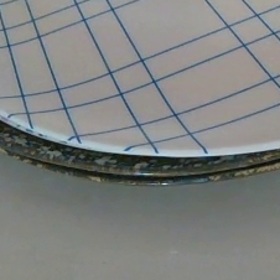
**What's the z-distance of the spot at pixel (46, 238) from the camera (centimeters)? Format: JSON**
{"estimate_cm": 18.1}

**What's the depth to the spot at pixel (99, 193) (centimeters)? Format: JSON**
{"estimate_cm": 18.8}

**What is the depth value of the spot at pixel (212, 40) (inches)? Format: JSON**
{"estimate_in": 7.1}

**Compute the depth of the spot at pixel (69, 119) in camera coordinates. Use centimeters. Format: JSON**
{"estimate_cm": 16.0}

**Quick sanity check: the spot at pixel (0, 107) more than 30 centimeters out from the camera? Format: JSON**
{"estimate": false}

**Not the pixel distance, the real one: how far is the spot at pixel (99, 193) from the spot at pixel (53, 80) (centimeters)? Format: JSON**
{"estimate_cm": 4.6}

